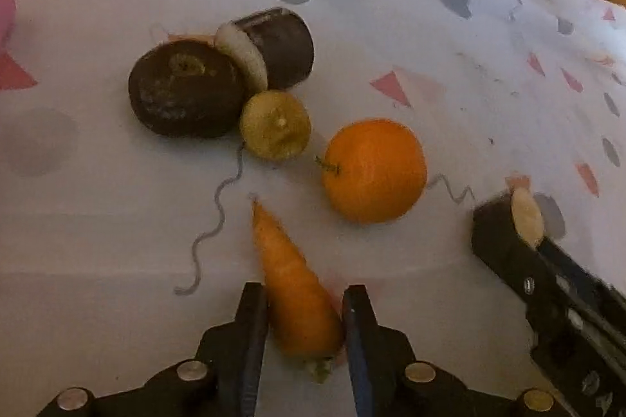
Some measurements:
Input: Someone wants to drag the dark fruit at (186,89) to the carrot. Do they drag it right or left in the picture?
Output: Right.
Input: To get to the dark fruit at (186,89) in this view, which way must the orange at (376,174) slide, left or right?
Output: Left.
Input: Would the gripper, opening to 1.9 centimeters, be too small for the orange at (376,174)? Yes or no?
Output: Yes.
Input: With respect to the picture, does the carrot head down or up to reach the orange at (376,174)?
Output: Up.
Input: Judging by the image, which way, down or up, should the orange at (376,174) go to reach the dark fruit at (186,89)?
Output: Up.
